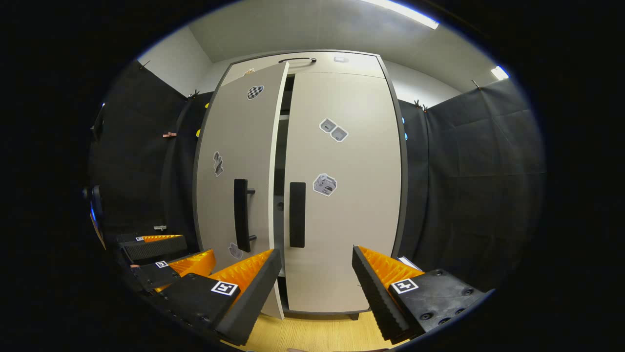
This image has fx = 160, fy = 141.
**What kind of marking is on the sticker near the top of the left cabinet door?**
It has a black and white checkered pattern.

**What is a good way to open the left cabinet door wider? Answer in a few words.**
Pull its handle gently outward.

**Is the sticker-marked grey cabinet seen at (x=351, y=220) less than 100 mm from the camera? Reply YES or NO.**
NO.

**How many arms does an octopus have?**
An octopus has eight arms.

**How far do you reckon the sticker-marked grey cabinet seen at (x=351, y=220) is from the point at (x=389, y=71)? I need it in millimetres. Reply in plain English.**
I get 1536 mm.

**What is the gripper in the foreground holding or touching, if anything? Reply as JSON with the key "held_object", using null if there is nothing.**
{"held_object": null}

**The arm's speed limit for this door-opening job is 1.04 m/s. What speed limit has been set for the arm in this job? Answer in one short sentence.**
The arm's speed limit is 1.04 m/s.

